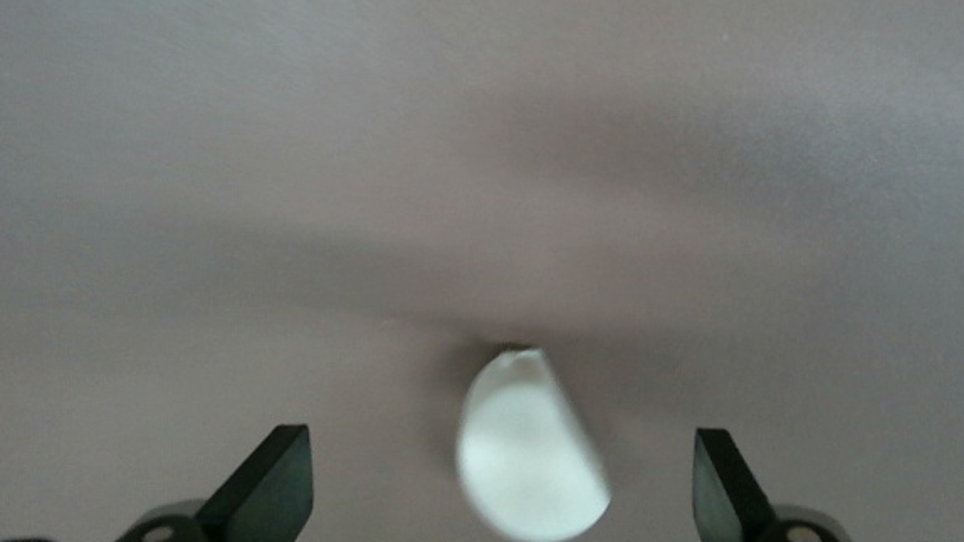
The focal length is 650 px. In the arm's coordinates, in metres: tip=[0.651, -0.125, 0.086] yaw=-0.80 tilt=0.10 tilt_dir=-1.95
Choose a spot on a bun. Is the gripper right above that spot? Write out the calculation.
Bun: pixel (531, 448)
Where the gripper would land: (506, 351)
Gap right in the image: about 0.009 m
Gap up in the image: about -0.027 m
Image right, in the arm's axes = (cos(yaw), sin(yaw)) = (cos(-0.80), sin(-0.80)) = (0.697, -0.717)
Image up, in the arm's axes = (-sin(yaw), cos(yaw)) = (0.717, 0.697)
Move = gap right * image right + gap up * image up = 0.009 * (0.697, -0.717) + (-0.027) * (0.717, 0.697) = (-0.013, -0.025) m
Target = tip + move = (0.651, -0.125) + (-0.013, -0.025) = (0.638, -0.150) m
Distance to move = sqrt((-0.013)^2 + (-0.025)^2) = 0.028 m
Lined up (within 0.02 m)? 0.028 >= 0.02, so no
